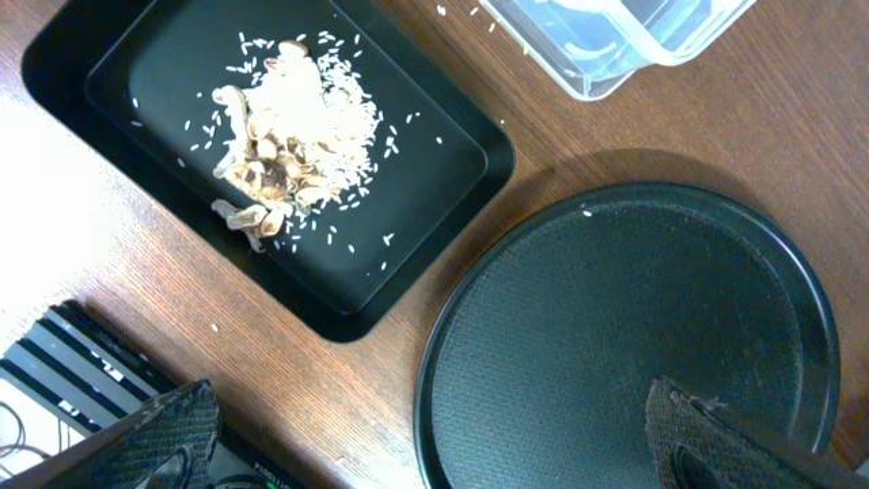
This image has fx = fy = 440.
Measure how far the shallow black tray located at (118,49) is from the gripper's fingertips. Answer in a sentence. Distance is 34.6 centimetres.
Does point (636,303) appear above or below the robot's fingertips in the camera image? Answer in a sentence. In the camera image, point (636,303) is above the robot's fingertips.
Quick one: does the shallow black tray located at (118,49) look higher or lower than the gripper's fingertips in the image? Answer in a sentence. In the image, the shallow black tray located at (118,49) appears higher than the gripper's fingertips.
